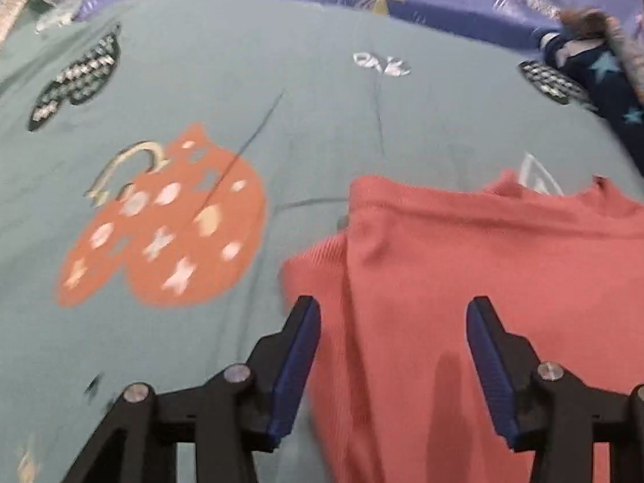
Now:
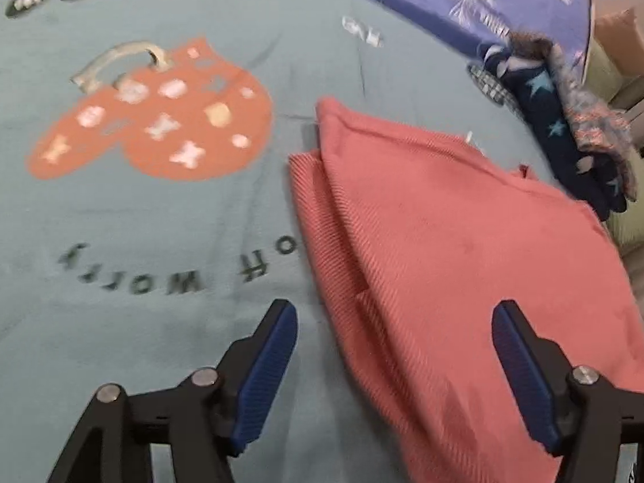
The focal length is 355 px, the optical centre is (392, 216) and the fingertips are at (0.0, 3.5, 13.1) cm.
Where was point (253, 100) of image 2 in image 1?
[245, 194]
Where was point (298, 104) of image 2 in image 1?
[297, 183]
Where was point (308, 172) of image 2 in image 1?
[306, 276]
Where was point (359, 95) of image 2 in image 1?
[375, 149]
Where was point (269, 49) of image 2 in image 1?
[266, 119]
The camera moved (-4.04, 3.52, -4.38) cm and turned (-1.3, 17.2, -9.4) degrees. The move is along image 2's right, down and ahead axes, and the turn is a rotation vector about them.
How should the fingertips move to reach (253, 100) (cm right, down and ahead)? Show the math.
In image 1: (245, 194)
Lens distortion: noticeable, but triangulation still works here
With the camera's turn undone = (245, 194) rotated by (1.3, -17.2, 9.4) degrees = (105, 142)
Shift in x = 105 - 253 = -148 px
Pixels from centre = 105 - 392 = -287 px
Depth = (focal length * move right - pixels from centre * move ahead) / shift = (355 * (-4.04) - (-287) * (-4.38)) / (-148) = (-1434.2 - 1257.06) / (-148) = -2691.26 / (-148) = 18.2 cm
Right of the camera ~ -7.8 cm
Down from the camera ~ -6.5 cm
Offset = (right, down, depth) - fingertips = (-7.8, -6.5, 18.2) - (0.0, 3.5, 13.1) = (-7.8, -10.0, 5.1) cm
Is that point where the fingertips would close? no
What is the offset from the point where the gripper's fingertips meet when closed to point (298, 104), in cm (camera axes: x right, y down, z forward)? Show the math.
In image 1: (297, 183)
Lens distortion: small
With the camera's turn undone = (297, 183) rotated by (1.3, -17.2, 9.4) degrees = (178, 143)
Shift in x = 178 - 298 = -120 px
Pixels from centre = 178 - 392 = -214 px
Depth = (focal length * move right - pixels from centre * move ahead) / shift = (355 * (-4.04) - (-214) * (-4.38)) / (-120) = (-1434.2 - 937.32) / (-120) = -2371.52 / (-120) = 19.8 cm
Right of the camera ~ -5.6 cm
Down from the camera ~ -6.7 cm
Offset = (right, down, depth) - fingertips = (-5.6, -6.7, 19.8) - (0.0, 3.5, 13.1) = (-5.6, -10.2, 6.7) cm
Is that point where the fingertips would close? no
